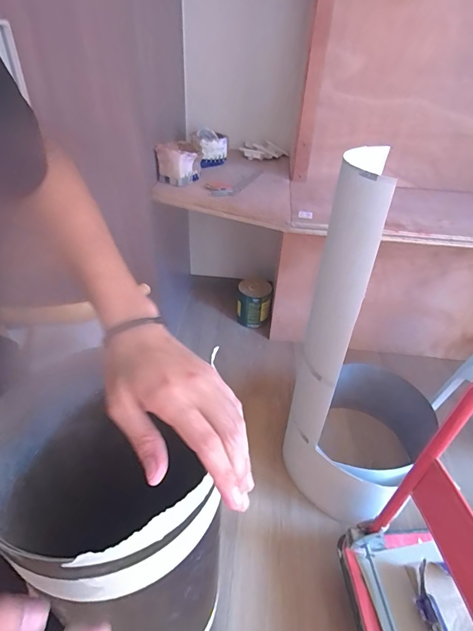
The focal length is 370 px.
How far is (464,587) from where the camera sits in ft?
2.14

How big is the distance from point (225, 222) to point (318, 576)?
1.42 metres

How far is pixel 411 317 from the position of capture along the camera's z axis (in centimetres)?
175.0

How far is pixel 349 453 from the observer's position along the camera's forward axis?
1.45 m

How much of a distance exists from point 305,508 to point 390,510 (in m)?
0.39

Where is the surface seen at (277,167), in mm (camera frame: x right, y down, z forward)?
(178, -639, 1591)

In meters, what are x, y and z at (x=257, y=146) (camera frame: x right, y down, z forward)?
(0.089, -0.721, 1.576)

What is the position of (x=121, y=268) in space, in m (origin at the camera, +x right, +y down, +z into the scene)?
(-0.104, -0.043, 0.335)

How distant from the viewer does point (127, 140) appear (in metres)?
1.11

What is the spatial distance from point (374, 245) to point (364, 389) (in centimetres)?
84.5

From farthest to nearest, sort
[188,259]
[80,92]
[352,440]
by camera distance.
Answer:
1. [188,259]
2. [352,440]
3. [80,92]

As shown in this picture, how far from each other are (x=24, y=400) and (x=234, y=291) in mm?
1615

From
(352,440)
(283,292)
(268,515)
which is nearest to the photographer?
(268,515)

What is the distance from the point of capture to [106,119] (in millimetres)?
1083

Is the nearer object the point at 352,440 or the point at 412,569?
the point at 412,569

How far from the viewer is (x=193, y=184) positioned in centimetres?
127.7

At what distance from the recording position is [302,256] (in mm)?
1626

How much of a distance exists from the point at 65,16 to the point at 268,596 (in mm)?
1636

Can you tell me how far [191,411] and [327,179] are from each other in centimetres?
127.3

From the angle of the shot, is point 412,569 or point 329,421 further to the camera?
point 329,421

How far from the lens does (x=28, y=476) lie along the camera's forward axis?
40.6 cm

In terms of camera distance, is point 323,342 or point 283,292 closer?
point 323,342

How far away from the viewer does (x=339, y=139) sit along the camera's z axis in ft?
4.25
